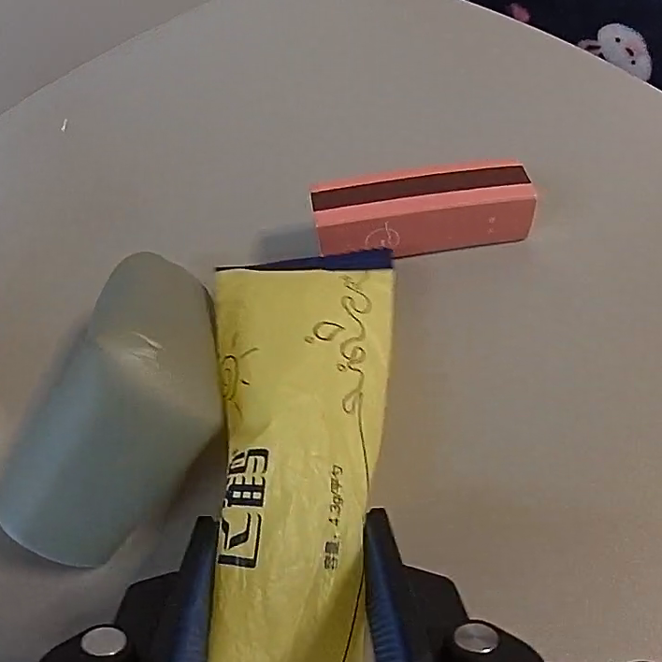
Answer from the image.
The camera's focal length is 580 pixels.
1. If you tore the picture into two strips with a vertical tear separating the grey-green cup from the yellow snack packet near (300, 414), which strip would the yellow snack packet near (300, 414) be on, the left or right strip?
right
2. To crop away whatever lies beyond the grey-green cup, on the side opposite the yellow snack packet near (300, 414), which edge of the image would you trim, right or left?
left
